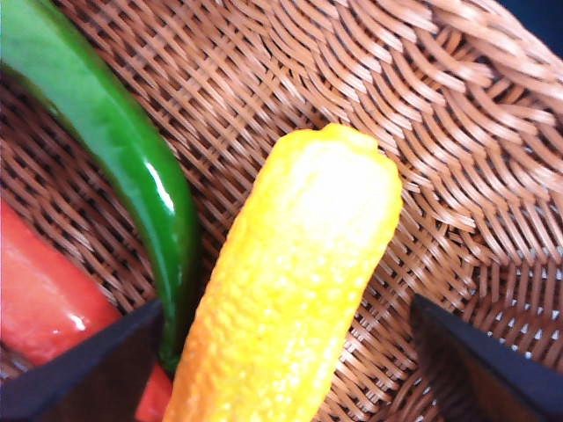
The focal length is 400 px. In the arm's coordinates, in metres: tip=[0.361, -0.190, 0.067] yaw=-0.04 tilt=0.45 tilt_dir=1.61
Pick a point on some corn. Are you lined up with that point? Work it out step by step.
Corn: pixel (290, 290)
Going straight down, the gripper lands at: (291, 307)
Gap right in the image ≈ 0.001 m
Gap up in the image ≈ 0.007 m
Image right, in the arm's axes = (cos(yaw), sin(yaw)) = (cos(-0.04), sin(-0.04)) = (0.999, -0.040)
Image up, in the arm's axes = (-sin(yaw), cos(yaw)) = (0.040, 0.999)
Move = gap right · image right + gap up · image up = 0.001 · (0.999, -0.040) + 0.007 · (0.040, 0.999) = (0.001, 0.007) m
Goal = tip + move = (0.361, -0.190) + (0.001, 0.007) = (0.362, -0.183) m
Length of the move = √(0.001² + 0.007²) = 0.007 m
Lined up (within 0.02 m)? 0.007 < 0.02, so yes
